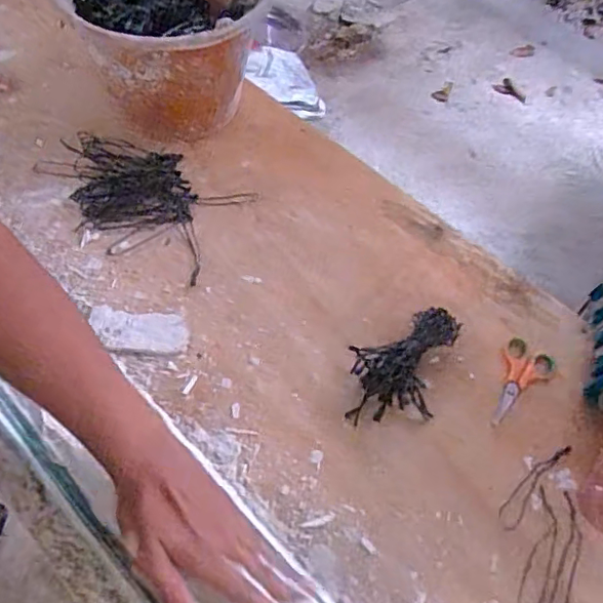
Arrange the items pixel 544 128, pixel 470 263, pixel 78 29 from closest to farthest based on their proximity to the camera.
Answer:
1. pixel 78 29
2. pixel 470 263
3. pixel 544 128

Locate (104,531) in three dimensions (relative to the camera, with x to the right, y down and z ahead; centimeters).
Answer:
(-16.4, 19.0, 50.7)

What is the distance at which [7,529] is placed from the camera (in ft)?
4.175

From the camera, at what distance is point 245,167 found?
0.822 meters

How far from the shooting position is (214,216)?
773mm

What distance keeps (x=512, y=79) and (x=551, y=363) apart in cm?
203.6

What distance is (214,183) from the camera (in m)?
0.803

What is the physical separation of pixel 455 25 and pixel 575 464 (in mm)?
2374

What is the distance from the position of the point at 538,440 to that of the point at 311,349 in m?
0.266

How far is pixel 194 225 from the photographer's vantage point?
2.486ft

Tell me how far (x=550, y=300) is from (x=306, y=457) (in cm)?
37.7

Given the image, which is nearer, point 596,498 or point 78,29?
point 596,498

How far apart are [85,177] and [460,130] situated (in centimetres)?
164.5

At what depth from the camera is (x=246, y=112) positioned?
2.860ft

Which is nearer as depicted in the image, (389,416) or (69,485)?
(69,485)

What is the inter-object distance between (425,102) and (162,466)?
1.998 m

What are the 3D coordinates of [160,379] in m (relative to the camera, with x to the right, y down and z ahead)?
(-0.151, 0.083, 0.638)

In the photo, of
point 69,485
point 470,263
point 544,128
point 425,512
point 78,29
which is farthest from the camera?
point 544,128

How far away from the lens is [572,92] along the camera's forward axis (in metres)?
2.293

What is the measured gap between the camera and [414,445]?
627mm

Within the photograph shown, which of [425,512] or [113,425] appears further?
[425,512]

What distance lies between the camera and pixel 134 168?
0.791 metres

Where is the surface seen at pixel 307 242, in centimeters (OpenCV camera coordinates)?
(0.8, -7.9, 77.2)
